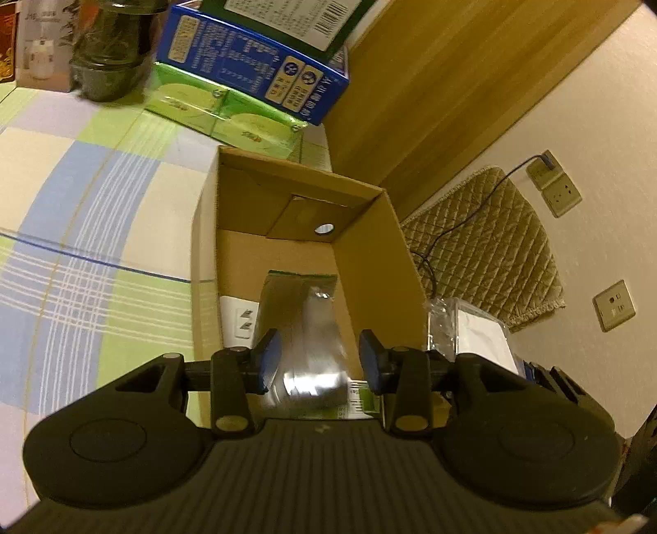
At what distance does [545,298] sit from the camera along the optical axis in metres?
0.517

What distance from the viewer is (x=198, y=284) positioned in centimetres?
25.6

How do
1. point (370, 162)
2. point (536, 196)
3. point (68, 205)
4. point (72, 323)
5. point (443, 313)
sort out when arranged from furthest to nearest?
1. point (370, 162)
2. point (536, 196)
3. point (68, 205)
4. point (72, 323)
5. point (443, 313)

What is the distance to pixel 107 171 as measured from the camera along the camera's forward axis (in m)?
0.317

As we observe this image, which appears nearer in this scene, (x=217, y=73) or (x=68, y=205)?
(x=68, y=205)

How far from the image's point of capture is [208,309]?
20.6cm

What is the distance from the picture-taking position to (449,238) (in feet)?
2.512

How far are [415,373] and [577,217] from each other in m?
0.725

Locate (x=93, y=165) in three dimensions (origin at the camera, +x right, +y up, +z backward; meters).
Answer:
(-0.302, 0.127, -0.308)

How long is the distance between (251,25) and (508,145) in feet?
2.416

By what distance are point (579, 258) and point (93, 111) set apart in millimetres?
978

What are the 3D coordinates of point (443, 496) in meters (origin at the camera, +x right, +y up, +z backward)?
(0.021, -0.041, -0.038)

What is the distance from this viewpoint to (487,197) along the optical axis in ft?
2.254

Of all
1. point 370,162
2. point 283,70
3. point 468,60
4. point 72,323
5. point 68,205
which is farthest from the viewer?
point 370,162

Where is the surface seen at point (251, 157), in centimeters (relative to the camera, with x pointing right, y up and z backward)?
(-6.8, 10.1, -28.2)

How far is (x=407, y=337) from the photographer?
0.320m

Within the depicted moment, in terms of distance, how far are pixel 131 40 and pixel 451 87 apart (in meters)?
0.660

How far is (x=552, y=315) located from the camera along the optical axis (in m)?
0.548

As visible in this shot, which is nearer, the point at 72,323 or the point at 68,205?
the point at 72,323

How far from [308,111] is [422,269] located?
1.813ft

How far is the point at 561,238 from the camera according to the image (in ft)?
1.821

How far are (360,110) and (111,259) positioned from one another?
0.591 m
